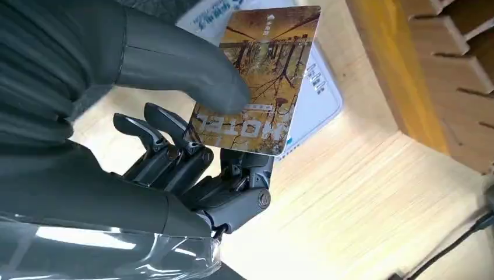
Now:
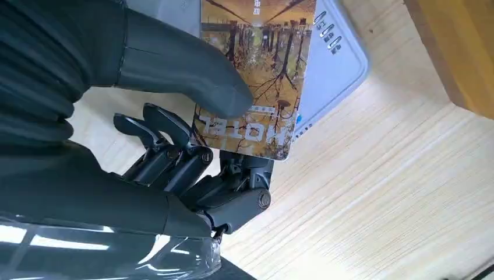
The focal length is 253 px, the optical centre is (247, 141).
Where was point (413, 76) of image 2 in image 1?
[373, 110]
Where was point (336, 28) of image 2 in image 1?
[322, 74]
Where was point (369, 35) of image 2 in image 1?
[342, 78]
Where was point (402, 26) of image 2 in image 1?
[366, 73]
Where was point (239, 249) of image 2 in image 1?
[229, 251]
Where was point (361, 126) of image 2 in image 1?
[334, 146]
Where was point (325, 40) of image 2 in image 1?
[314, 83]
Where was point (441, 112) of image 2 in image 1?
[391, 138]
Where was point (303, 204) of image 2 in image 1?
[285, 210]
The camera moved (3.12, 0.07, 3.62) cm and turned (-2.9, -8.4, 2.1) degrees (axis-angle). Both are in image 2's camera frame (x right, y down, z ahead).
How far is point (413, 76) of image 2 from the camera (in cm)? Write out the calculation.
Match in image 1: (373, 110)
Lens distortion: small
With the camera's turn undone = (373, 110) rotated by (2.9, 8.4, -2.1) degrees = (423, 88)
Disparity in y = 88 - 76 = 12 px
Pixels from centre = 88 - 141 = -53 px
Depth = (focal length · move down - pixels from centre · move ahead) / disparity = (253 · 0.07 - (-53) · 3.62) / 12 = (17.71 - (-191.86)) / 12 = 209.57 / 12 = 17.5 cm
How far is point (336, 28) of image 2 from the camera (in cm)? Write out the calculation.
Match in image 1: (322, 74)
Lens distortion: small
With the camera's turn undone = (322, 74) rotated by (2.9, 8.4, -2.1) degrees = (363, 52)
Disparity in x = 363 - 336 = 27 px
Pixels from centre = 363 - 247 = 116 px
Depth = (focal length · move right - pixels from centre · move ahead) / disparity = (253 · 3.12 - 116 · 3.62) / 27 = (789.36 - 419.92) / 27 = 369.44 / 27 = 13.7 cm
